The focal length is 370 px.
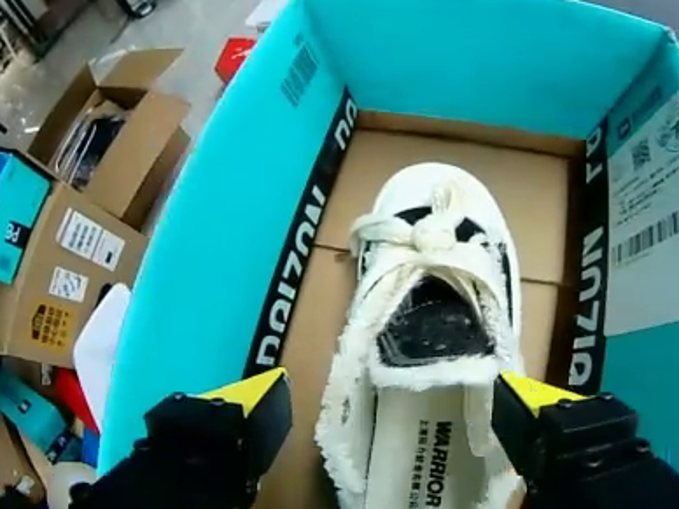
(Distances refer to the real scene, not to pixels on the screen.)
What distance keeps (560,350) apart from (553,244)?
7.6 cm

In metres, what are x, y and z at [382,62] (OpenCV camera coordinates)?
(0.025, -0.126, 0.218)

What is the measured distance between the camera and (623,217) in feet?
0.525

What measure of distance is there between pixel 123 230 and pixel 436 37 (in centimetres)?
111.4

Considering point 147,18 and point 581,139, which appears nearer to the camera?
point 581,139

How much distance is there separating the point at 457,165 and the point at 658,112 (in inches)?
6.26

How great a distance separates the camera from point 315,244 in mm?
271

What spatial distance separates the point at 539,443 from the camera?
0.067m

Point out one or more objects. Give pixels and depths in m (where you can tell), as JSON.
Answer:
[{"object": "shoebox", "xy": [207, 270], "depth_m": 0.156}, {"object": "shoe", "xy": [427, 252]}]

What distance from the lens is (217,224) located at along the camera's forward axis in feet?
0.519

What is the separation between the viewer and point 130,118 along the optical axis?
1107 millimetres

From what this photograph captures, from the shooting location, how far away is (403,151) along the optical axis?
0.925 feet

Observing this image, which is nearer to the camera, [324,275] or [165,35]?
[324,275]

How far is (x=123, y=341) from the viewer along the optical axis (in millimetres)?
119

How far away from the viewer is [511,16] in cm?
15.2

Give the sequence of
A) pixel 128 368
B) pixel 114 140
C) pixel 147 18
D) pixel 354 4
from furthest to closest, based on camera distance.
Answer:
pixel 147 18, pixel 114 140, pixel 354 4, pixel 128 368

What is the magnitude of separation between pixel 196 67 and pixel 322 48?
1.842 metres

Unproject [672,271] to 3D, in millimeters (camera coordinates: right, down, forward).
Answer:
(141, 9, 111)
